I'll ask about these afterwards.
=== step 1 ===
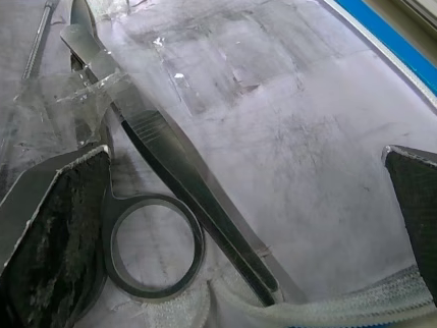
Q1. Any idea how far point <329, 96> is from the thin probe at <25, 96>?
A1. 3.5 inches

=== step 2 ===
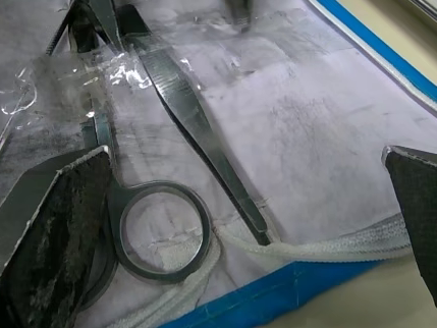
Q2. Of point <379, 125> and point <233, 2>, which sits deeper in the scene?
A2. point <233, 2>

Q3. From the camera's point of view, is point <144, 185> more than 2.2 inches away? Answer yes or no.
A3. yes

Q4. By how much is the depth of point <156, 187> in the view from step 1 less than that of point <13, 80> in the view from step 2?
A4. 0.8 inches

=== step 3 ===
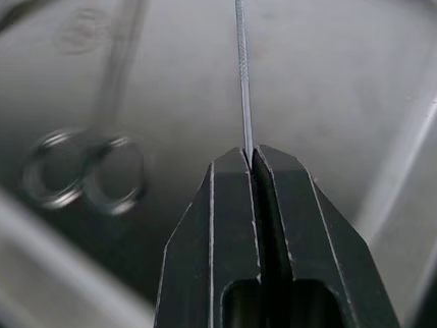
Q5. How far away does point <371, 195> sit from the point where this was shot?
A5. 4.9 inches

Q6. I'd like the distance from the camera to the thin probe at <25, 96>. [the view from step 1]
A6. 4.4 inches

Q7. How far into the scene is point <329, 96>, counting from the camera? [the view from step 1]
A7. 4.7 inches

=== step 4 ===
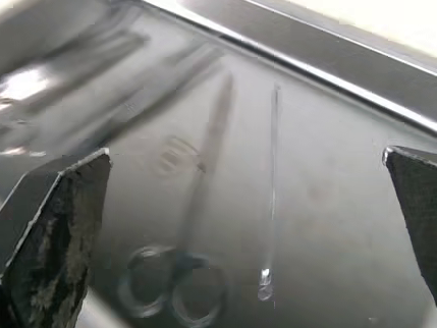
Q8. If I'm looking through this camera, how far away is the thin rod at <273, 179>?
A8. 7.6 inches

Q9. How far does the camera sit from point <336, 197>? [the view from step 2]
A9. 4.2 inches

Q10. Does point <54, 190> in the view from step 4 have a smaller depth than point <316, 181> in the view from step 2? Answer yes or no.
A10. yes

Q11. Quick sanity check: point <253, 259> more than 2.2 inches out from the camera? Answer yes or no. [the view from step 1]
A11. yes

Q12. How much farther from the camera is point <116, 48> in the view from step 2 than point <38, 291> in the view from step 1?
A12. 2.8 inches

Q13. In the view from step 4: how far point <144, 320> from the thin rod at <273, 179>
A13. 3.3 inches

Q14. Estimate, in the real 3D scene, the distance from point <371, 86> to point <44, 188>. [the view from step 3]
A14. 4.7 inches

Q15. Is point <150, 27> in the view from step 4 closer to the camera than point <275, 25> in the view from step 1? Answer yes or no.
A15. no

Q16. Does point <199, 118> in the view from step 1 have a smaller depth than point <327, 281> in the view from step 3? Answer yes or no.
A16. no

